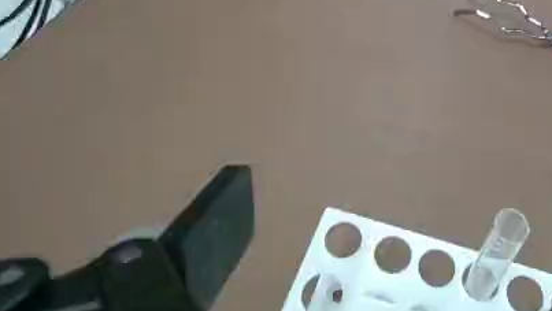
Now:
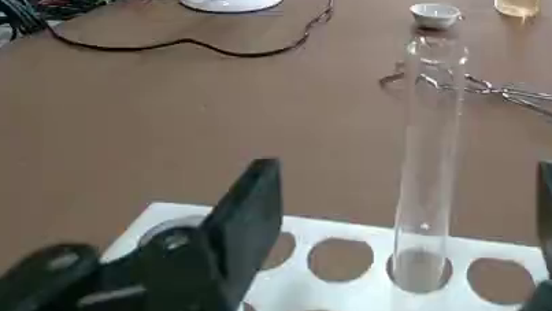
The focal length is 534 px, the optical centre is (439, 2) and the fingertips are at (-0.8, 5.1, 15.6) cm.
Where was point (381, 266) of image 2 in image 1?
[458, 275]
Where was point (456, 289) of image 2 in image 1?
[500, 300]
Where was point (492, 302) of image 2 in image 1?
out of view
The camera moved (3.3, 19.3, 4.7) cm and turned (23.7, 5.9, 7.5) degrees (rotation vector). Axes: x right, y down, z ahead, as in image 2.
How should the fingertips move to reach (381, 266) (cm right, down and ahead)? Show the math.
In image 1: (458, 275)
Lens distortion: small
Without the rotation = (458, 275) rotated by (-23.7, -5.9, -7.5) degrees = (467, 650)
Parallax in y = 650 - 266 = 384 px
Pixels from centre = 650 - 2 = 648 px
Depth = (focal length * move down - pixels from centre * move ahead) / parallax = (534 * 19.3 - 648 * 4.7) / 384 = (10306.2 - 3045.6) / 384 = 7260.6 / 384 = 18.9 cm
Right of the camera ~ -2.1 cm
Down from the camera ~ 9.5 cm
Offset = (right, down, depth) - fingertips = (-2.1, 9.5, 18.9) - (-0.8, 5.1, 15.6) = (-1.3, 4.4, 3.3) cm
Between the fingers? no
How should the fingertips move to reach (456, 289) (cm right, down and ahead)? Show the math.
In image 1: (500, 300)
Lens distortion: small
Without the rotation = (500, 300) rotated by (-23.7, -5.9, -7.5) degrees = (531, 684)
Parallax in y = 684 - 289 = 395 px
Pixels from centre = 684 - 2 = 682 px
Depth = (focal length * move down - pixels from centre * move ahead) / parallax = (534 * 19.3 - 682 * 4.7) / 395 = (10306.2 - 3205.4) / 395 = 7100.8 / 395 = 18.0 cm
Right of the camera = (x - centre x) * depth / focal length = (456 - 439) * 18.0 / 534 = 0.6 cm
Down from the camera = (y - centre y) * depth / focal length = (289 - 2) * 18.0 / 534 = 9.7 cm
Offset = (right, down, depth) - fingertips = (0.6, 9.7, 18.0) - (-0.8, 5.1, 15.6) = (1.4, 4.6, 2.4) cm
Between the fingers? no
